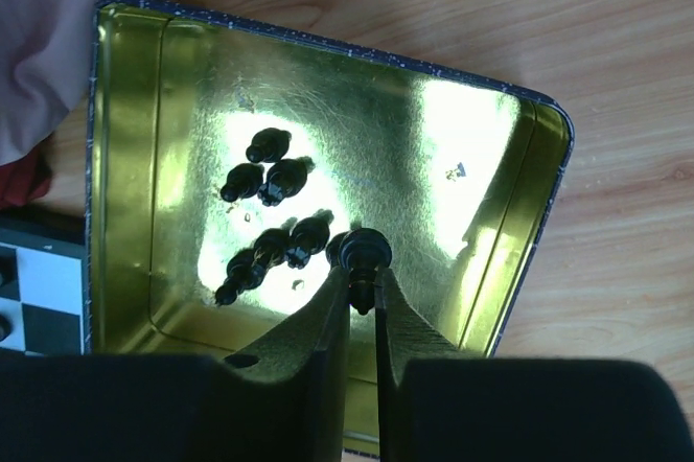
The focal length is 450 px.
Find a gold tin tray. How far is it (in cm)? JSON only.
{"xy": [437, 143], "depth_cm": 20.4}
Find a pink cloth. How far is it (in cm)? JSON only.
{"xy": [19, 13], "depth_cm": 14.8}
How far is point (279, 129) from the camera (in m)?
0.206
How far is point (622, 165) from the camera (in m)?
0.206
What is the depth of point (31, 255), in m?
0.223
